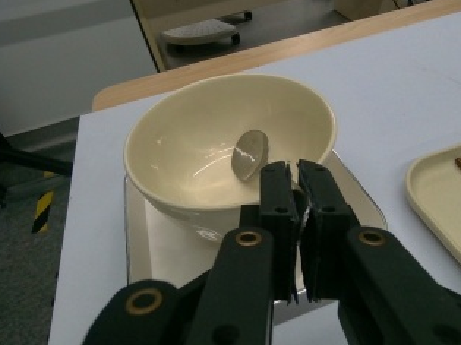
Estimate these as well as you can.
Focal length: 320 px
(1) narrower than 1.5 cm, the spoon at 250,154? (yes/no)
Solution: no
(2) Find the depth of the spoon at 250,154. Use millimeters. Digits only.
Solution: 231
